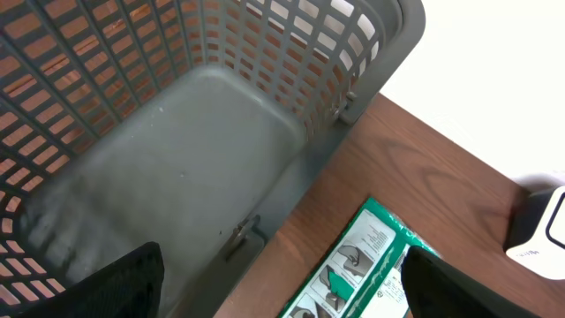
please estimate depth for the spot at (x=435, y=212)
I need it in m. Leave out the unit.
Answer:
0.476
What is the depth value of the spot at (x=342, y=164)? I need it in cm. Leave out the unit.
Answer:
48.5
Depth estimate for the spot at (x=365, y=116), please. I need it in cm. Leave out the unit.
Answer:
53.7
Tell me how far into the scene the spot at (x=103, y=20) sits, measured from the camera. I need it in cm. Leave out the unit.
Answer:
30.0
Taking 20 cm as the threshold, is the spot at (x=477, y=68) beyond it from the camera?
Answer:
Yes
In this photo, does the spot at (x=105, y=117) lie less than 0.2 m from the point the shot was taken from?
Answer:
No
